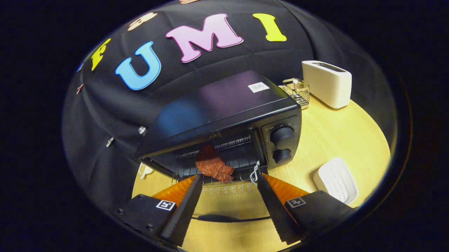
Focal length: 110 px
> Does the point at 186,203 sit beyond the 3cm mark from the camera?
yes
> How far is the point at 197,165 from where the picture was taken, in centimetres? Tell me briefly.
The camera sees the point at 197,165 at a depth of 23.9cm.
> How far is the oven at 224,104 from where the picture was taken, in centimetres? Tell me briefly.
The estimated depth of the oven at 224,104 from the camera is 18.6cm.
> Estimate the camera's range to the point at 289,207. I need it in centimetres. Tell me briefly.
In camera coordinates, the point at 289,207 has a depth of 5.7cm.
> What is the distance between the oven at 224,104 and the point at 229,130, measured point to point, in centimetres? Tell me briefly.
From the oven at 224,104 to the point at 229,130 it is 6.3cm.
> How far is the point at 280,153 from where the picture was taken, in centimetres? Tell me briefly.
Measured from the camera, the point at 280,153 is 18.3cm away.
